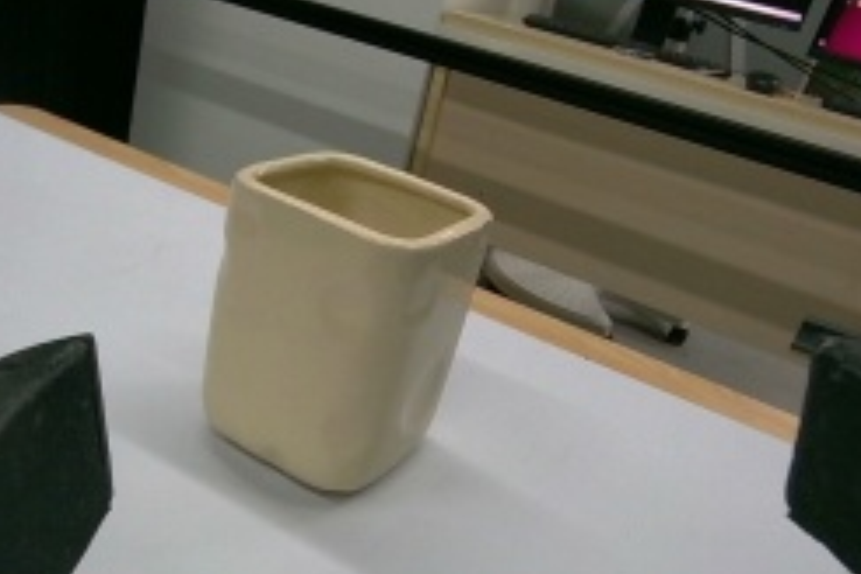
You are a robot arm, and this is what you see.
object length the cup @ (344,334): 12.9 cm.
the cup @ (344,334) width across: 9.2 cm.
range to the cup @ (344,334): 25.2 cm.
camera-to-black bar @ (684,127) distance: 104.0 cm.
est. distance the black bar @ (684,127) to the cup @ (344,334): 93.6 cm.
